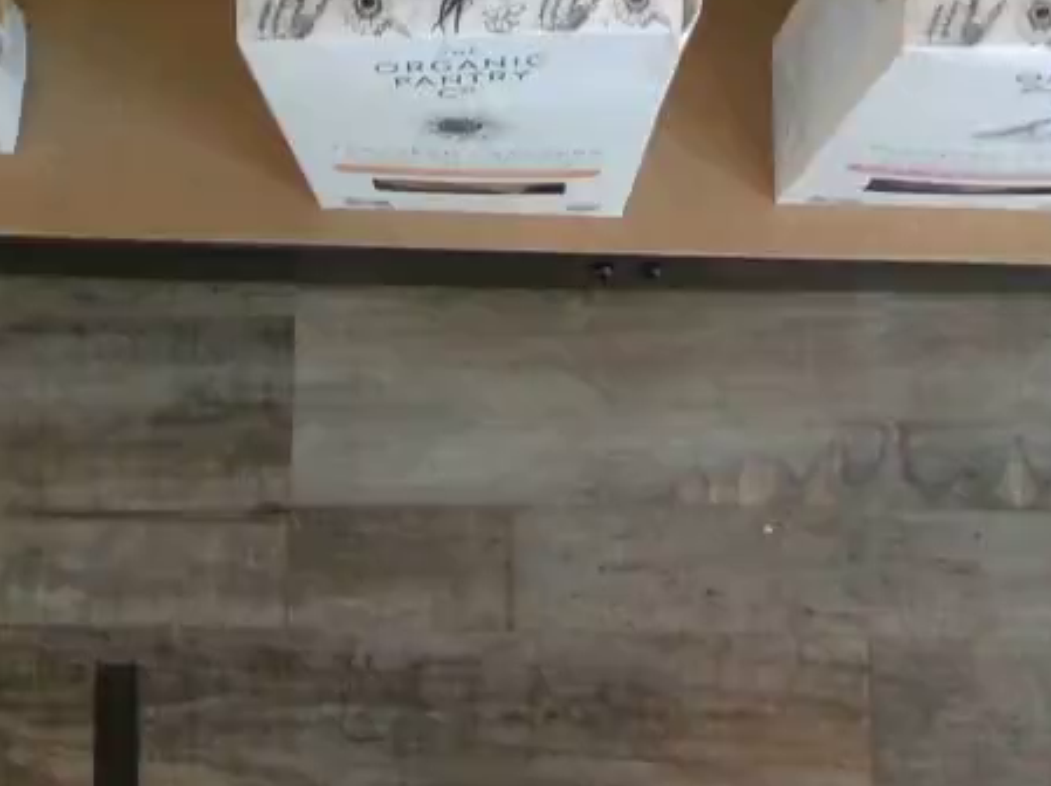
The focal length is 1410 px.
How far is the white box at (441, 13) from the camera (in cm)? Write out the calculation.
Physical span: about 12.3 cm
Opposite edges: (236, 10), (697, 18)
Span in the image = sqrt((697 - 236)^2 + (18 - 10)^2) = 461 px
Distance = focal length * physical span / span in the image = 1410 * 12.3 / 461 = 37.6 cm
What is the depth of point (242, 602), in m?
0.607
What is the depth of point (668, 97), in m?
0.560
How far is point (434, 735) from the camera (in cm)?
59.8
